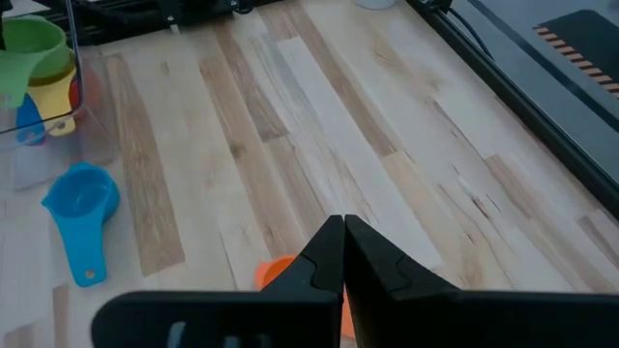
### Would a small pan to the right move the blue cup seen at (80,202) closer to the edge of the picture?
A) yes B) no
A) yes

### After a horizontal flip of the picture, which one should I tell a viewer is the rightmost, the small orange-red plastic scoop-cup seen at (269,270) or the blue cup seen at (80,202)?
A) the blue cup B) the small orange-red plastic scoop-cup
A) the blue cup

